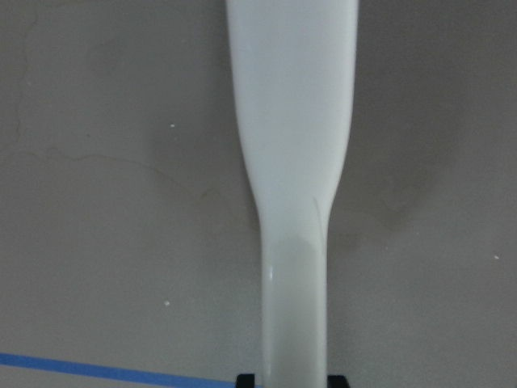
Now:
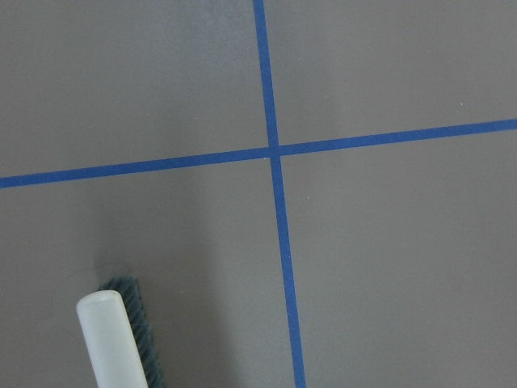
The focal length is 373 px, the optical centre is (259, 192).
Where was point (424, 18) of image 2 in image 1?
out of view
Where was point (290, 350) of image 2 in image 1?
out of view
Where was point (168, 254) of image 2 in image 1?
out of view
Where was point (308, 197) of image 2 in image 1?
out of view
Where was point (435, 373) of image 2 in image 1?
out of view
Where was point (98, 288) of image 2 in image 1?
out of view
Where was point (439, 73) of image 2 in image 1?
out of view
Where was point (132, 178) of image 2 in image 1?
out of view
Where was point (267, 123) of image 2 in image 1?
out of view
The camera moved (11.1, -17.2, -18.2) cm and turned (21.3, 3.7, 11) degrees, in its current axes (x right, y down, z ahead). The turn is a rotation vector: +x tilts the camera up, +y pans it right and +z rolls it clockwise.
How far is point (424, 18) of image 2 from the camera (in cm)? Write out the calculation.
In image 1: out of view, so can't triangulate
Depth by eye ≈ 36.2 cm
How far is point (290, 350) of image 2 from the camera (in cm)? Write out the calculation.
In image 1: out of view, so can't triangulate
Depth by eye ≈ 35.9 cm
